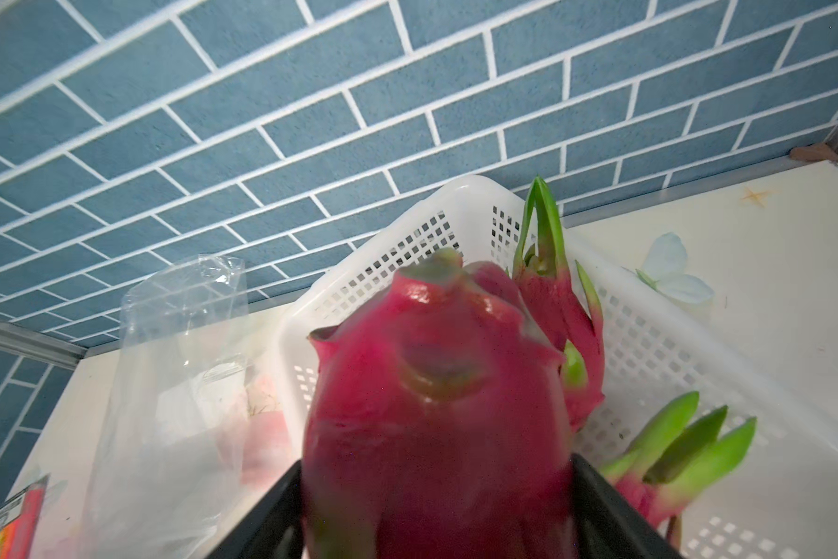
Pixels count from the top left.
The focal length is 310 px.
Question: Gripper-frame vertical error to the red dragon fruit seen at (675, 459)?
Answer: 8.4 cm down

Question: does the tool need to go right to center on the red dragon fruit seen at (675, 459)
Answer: Yes

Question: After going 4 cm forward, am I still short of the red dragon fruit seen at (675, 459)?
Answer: Yes

